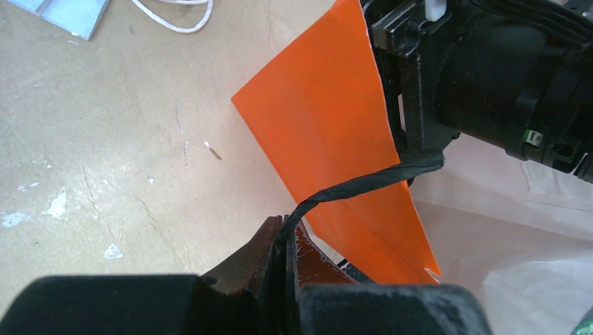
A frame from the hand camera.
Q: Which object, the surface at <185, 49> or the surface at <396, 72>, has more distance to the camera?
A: surface at <185, 49>
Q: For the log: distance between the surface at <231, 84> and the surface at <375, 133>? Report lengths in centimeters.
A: 24.3
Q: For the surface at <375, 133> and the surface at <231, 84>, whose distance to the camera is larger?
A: surface at <231, 84>
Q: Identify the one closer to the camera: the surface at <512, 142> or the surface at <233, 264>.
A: surface at <233, 264>
